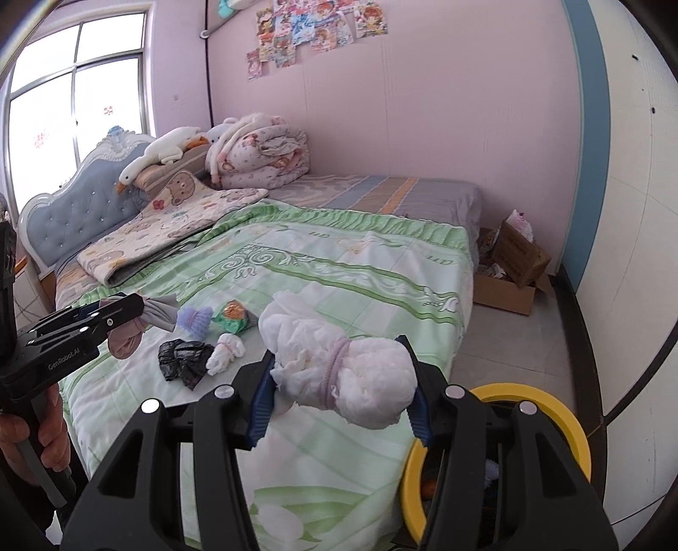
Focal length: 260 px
Tell me the distance from the viewpoint to the spot at pixel <534, 260>. Give it in millimeters. 1008 millimetres
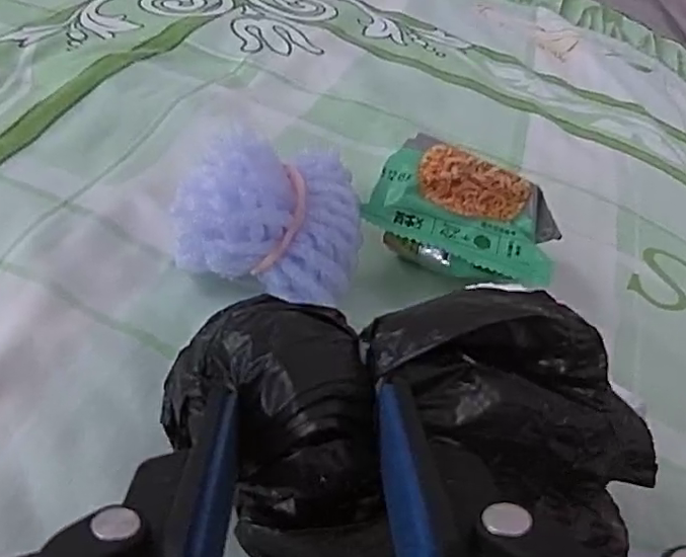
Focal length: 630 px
Tell me the distance from the viewpoint to the spot at pixel <412, 431>. Give it in millimeters. 102 millimetres
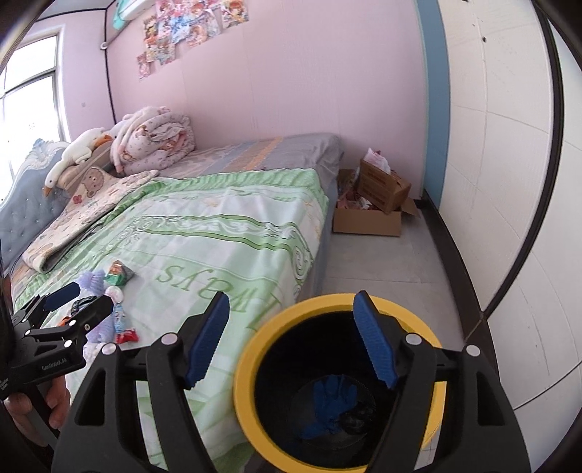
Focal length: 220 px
Tell me the distance from the viewpoint to the spot at pixel <370, 153>. Give it in millimeters. 1168 millimetres
